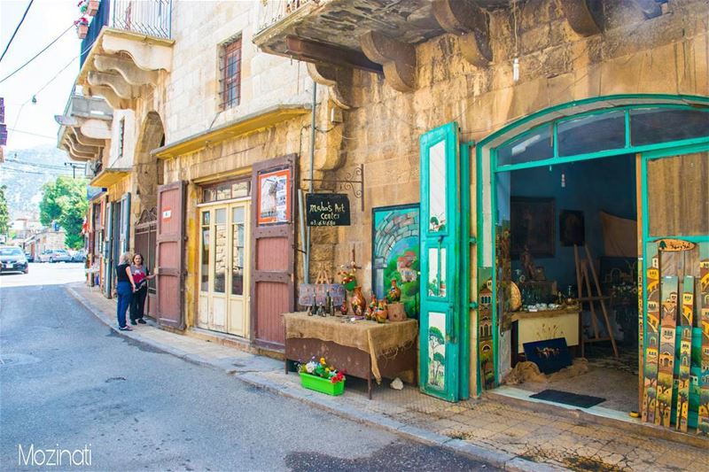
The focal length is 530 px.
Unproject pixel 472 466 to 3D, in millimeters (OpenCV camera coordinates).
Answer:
(935, 1821, 4156)

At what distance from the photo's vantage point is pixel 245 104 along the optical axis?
30.7 ft

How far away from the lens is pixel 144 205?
14.2 metres

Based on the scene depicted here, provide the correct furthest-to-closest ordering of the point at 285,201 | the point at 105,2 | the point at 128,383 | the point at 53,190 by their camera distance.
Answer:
the point at 53,190 → the point at 105,2 → the point at 285,201 → the point at 128,383

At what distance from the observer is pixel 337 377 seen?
6.13 meters

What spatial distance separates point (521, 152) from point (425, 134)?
43.2 inches

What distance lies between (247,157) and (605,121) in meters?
5.82

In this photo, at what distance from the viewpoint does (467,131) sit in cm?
592

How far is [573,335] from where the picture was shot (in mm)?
7273

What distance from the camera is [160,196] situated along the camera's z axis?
37.9ft

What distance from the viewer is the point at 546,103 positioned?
5.18 m

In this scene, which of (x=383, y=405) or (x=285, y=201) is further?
(x=285, y=201)

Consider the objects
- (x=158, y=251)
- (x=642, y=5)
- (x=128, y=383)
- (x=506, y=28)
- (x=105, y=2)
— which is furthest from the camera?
(x=105, y=2)

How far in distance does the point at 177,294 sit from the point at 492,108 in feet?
24.9

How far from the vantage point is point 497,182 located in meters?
6.05

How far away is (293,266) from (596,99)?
15.0ft

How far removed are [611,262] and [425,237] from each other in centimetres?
431

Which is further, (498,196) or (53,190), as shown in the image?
(53,190)

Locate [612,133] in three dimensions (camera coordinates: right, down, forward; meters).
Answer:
(2.42, -0.96, 4.92)

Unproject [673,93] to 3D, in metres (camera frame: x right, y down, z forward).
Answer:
(2.61, -1.17, 4.30)

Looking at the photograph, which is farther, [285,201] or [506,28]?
[285,201]

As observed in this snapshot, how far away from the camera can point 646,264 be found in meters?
4.61

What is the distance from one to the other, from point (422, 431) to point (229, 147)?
21.2ft
